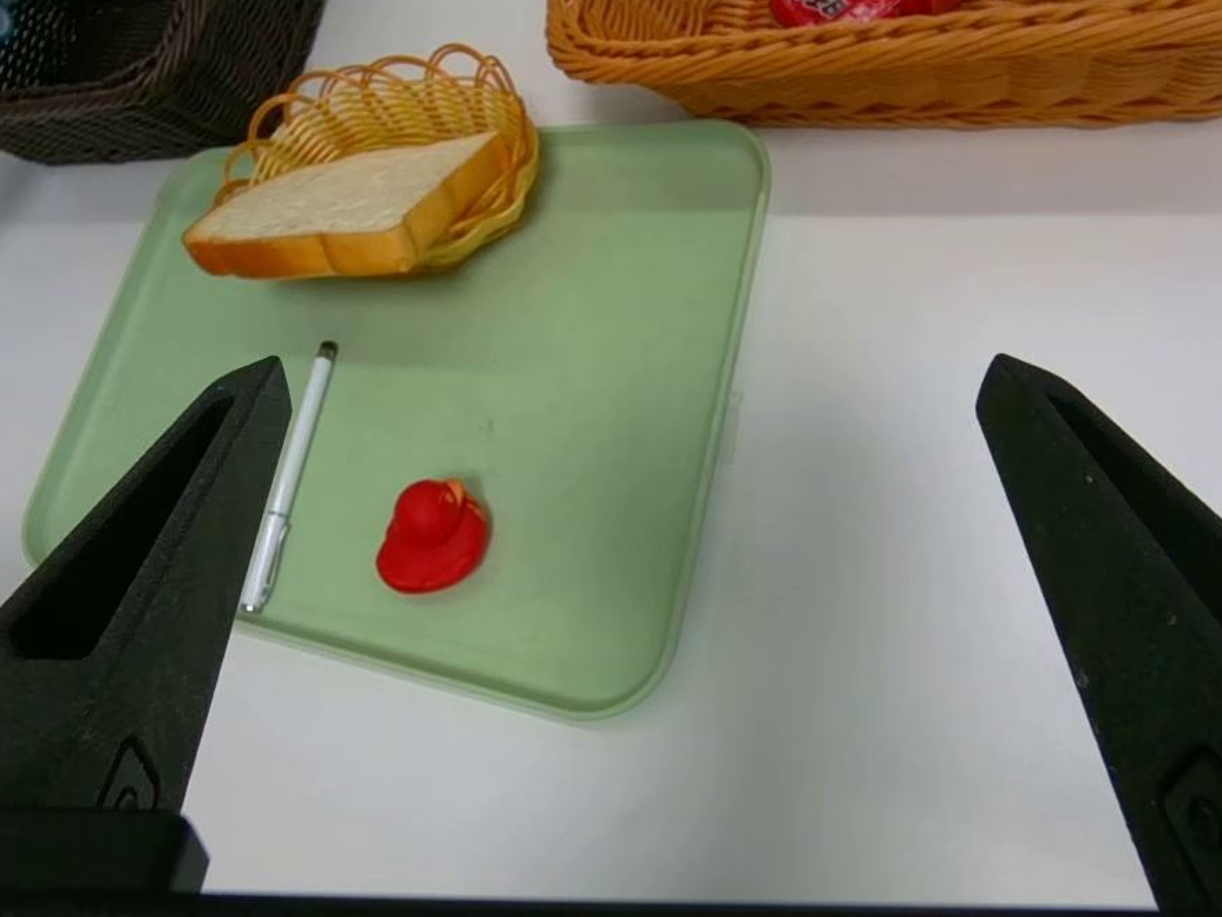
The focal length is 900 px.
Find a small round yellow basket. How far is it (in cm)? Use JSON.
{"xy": [401, 101], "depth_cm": 45.5}
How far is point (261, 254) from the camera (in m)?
0.38
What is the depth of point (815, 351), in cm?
36.0
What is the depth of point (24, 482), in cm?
52.7
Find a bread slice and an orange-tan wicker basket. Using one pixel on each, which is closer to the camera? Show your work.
Bread slice: at (345, 219), depth ≈ 37.1 cm
Orange-tan wicker basket: at (1146, 18), depth ≈ 26.4 cm
Comparison: 26.4 < 37.1
Closer: orange-tan wicker basket
